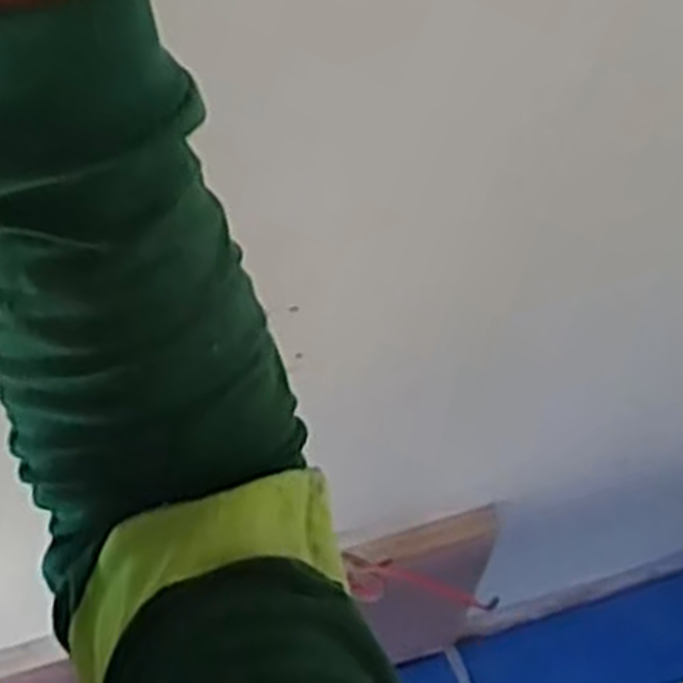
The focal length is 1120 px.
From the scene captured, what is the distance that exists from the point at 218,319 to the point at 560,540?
5.742 ft

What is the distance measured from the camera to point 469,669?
225.0cm

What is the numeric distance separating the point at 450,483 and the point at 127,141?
124.4cm

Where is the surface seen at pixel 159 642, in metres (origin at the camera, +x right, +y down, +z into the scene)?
(-0.056, 0.092, 0.350)

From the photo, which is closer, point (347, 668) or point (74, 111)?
point (74, 111)

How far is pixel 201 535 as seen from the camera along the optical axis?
0.374 meters

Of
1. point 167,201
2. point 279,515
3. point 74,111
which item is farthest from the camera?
point 279,515

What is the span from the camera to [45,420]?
1.317ft

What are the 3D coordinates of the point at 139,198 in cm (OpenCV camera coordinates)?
(-6.2, -4.4, 33.9)

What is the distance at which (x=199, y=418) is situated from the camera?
384mm

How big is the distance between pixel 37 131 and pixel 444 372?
3.891 ft

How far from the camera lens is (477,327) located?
146.5cm

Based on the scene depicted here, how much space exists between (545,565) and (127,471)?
1.793 m

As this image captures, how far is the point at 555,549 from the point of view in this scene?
2.052 m

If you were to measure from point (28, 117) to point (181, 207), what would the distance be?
0.059m

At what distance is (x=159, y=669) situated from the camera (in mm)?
344

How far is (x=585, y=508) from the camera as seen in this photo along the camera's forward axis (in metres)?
1.990

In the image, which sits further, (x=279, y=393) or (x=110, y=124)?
(x=279, y=393)

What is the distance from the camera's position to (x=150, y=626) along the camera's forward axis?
1.166 ft

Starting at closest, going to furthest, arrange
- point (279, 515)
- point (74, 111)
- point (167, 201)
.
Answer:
point (74, 111) < point (167, 201) < point (279, 515)

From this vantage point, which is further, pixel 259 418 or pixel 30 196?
pixel 259 418

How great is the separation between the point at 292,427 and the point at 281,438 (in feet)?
0.042

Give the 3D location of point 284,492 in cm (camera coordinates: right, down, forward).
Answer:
(-2.0, 5.3, 39.9)
